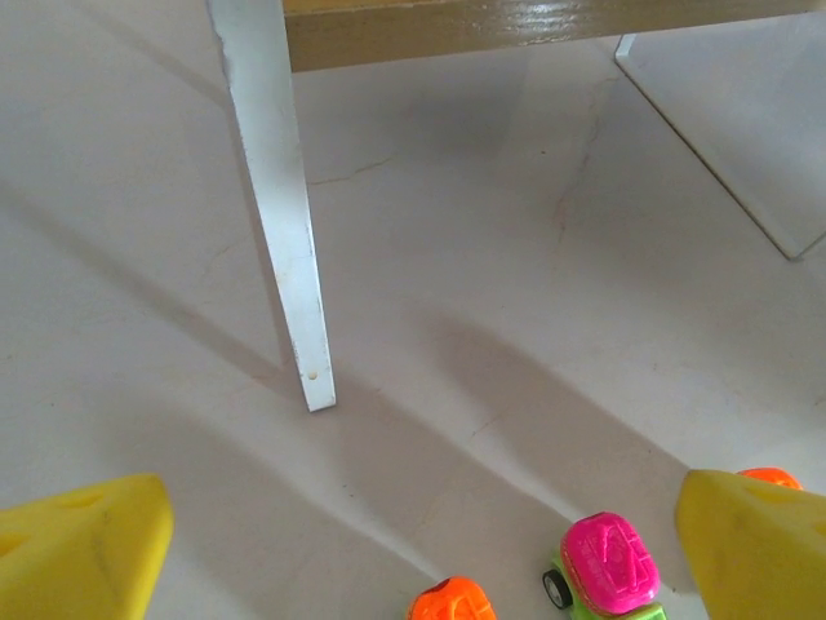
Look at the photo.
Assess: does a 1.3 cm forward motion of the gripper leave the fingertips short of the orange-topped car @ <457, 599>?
yes

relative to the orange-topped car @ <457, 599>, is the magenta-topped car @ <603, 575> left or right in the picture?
right

